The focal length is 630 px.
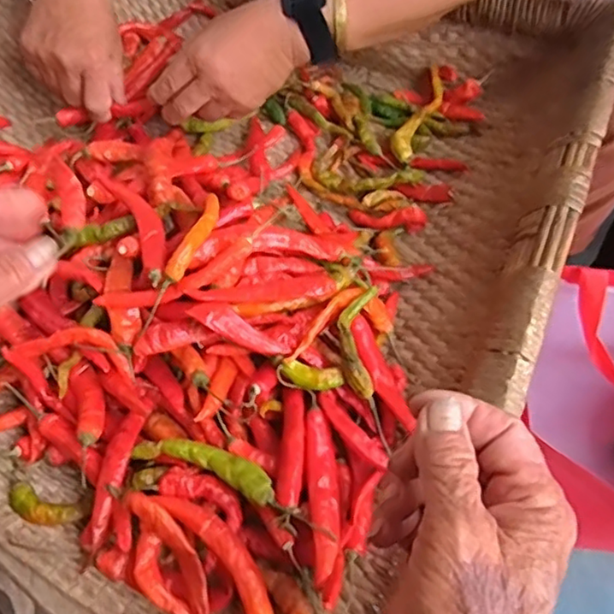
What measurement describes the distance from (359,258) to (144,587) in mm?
255

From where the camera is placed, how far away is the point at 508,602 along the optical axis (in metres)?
0.203

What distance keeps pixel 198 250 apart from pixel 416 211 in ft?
0.672

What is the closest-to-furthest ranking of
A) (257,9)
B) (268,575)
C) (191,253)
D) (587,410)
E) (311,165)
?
(268,575)
(191,253)
(257,9)
(311,165)
(587,410)

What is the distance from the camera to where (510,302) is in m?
0.404

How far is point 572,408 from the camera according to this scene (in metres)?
0.828

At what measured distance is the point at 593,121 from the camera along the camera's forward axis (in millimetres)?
459

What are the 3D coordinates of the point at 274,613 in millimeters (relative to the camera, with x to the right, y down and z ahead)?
(-18, 172, 351)

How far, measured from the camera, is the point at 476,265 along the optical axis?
0.474 meters

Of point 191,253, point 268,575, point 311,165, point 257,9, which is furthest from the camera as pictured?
point 311,165

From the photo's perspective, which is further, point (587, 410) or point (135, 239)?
point (587, 410)

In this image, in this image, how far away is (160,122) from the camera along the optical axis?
627 millimetres

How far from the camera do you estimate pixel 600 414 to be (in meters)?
0.809

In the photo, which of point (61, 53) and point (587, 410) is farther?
point (587, 410)

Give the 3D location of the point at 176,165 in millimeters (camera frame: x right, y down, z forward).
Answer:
(-99, -108, 476)

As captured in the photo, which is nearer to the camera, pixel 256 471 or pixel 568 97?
pixel 256 471

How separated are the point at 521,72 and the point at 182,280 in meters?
0.405

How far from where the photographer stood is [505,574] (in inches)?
8.22

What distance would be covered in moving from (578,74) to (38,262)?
0.431 m

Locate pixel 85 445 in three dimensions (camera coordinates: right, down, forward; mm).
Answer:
(-132, 83, 374)

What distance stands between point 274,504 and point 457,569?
17.4 centimetres

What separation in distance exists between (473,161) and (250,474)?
0.350 metres

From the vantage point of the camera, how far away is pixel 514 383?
373 millimetres
